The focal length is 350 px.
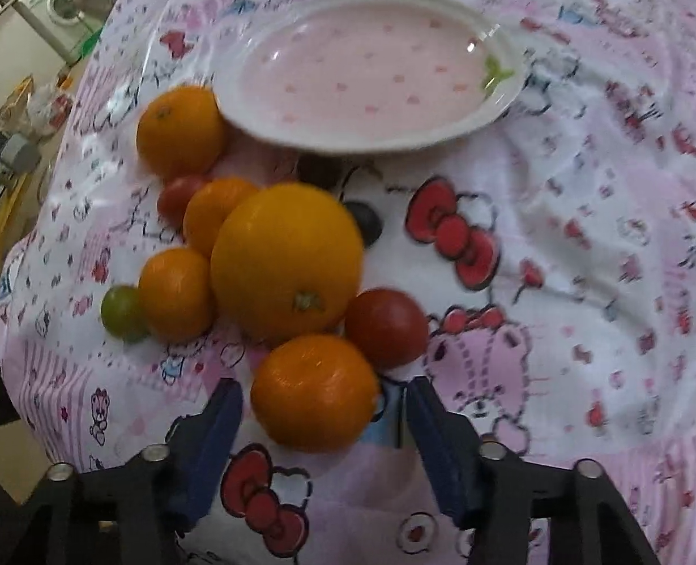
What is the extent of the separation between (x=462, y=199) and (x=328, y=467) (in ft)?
0.430

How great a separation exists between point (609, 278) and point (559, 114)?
0.335ft

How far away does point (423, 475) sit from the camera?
10.9 cm

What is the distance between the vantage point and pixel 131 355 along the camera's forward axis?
0.151 m

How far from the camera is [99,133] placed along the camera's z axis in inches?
8.43

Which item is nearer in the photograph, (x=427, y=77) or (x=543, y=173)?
(x=543, y=173)

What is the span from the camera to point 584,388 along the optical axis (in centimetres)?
10.7

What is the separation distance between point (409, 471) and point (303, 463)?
4.0 cm

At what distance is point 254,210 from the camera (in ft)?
0.405

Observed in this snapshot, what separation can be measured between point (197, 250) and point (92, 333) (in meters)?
0.087

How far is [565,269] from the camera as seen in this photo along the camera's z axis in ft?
0.434

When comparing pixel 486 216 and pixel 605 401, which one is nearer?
pixel 605 401

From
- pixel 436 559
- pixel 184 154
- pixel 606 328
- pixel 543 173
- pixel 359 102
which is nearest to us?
pixel 436 559

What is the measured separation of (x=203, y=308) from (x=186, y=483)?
91 millimetres

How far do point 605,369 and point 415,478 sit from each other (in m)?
0.086

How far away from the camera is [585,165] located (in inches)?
5.74

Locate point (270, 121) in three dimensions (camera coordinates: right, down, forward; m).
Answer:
(-0.044, -0.094, 0.184)

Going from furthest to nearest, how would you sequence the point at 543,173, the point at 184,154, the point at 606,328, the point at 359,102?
the point at 359,102
the point at 184,154
the point at 543,173
the point at 606,328

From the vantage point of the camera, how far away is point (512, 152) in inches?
6.31

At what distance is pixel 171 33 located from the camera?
244 mm

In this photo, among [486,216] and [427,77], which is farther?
[427,77]

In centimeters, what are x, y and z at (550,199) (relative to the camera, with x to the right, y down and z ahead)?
(9.6, -4.0, 14.2)

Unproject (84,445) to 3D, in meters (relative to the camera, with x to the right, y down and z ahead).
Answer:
(-0.139, 0.086, 0.132)
